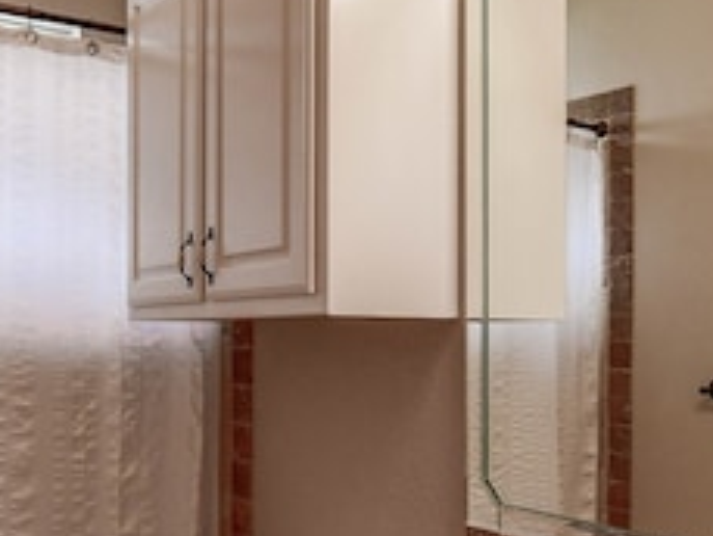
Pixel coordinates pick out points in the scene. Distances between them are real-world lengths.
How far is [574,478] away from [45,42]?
1696 millimetres

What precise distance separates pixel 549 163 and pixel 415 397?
1.82ft

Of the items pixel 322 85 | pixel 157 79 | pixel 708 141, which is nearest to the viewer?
pixel 708 141

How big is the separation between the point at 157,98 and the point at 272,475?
36.9 inches

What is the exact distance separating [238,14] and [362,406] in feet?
2.67

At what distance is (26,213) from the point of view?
7.63 ft

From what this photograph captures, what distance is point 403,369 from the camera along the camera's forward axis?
6.02 feet

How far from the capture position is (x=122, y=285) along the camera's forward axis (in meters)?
2.40

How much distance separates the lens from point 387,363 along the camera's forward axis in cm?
188

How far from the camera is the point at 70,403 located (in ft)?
7.70

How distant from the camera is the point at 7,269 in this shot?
229cm

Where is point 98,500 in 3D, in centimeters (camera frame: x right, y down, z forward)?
(-65, 59, 236)

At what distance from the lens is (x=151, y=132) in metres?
2.03

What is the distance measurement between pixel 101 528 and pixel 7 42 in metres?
1.22

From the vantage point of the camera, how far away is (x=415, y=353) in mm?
1801

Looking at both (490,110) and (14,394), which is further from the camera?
(14,394)

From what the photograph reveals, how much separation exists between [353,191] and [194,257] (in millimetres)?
466

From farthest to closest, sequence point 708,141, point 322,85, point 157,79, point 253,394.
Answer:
point 253,394 > point 157,79 > point 322,85 > point 708,141

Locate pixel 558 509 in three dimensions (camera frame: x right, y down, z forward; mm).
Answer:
(320, 382, 1445)

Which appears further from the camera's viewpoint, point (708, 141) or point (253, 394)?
point (253, 394)

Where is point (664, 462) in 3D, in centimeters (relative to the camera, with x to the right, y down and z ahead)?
(44, 28, 130)

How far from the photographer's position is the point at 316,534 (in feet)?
6.89

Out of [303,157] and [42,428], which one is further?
[42,428]
